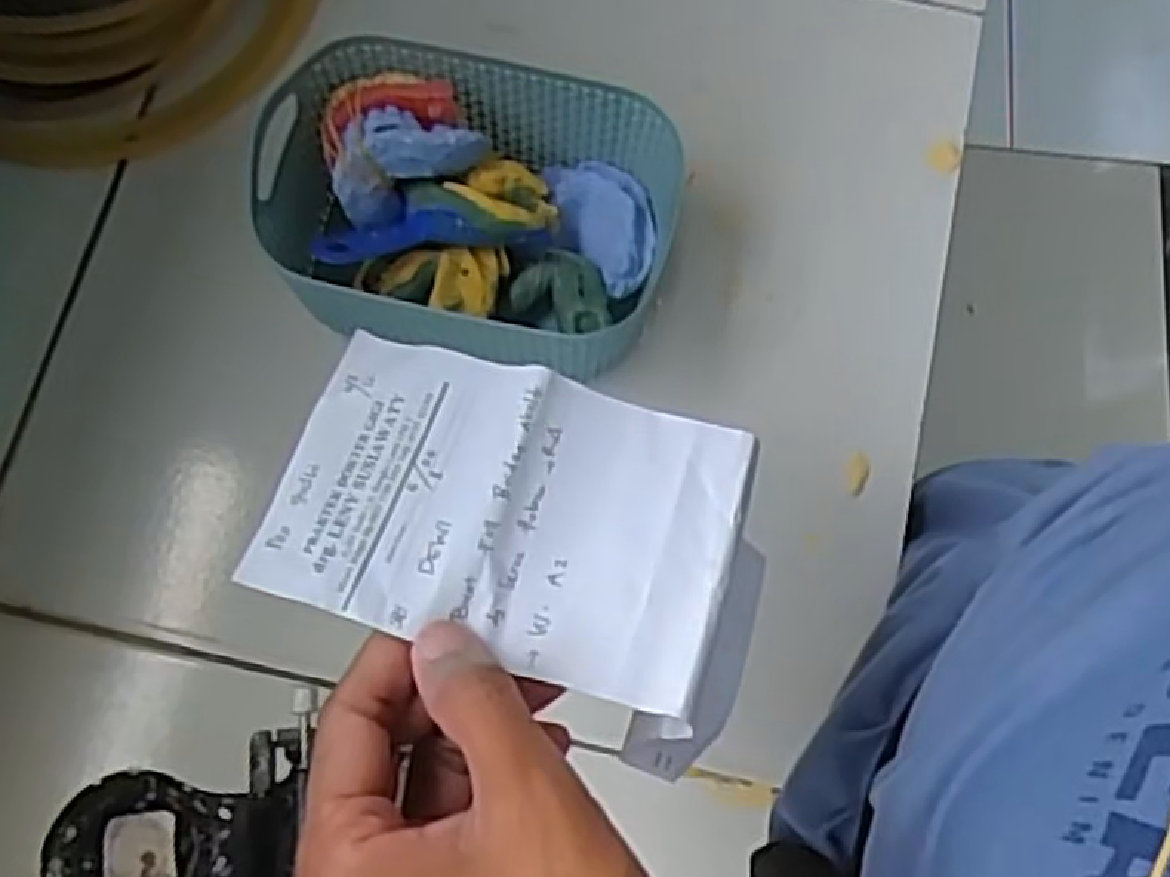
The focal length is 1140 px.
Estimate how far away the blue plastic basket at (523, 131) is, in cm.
50.6
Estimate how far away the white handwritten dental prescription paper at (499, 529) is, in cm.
30.4
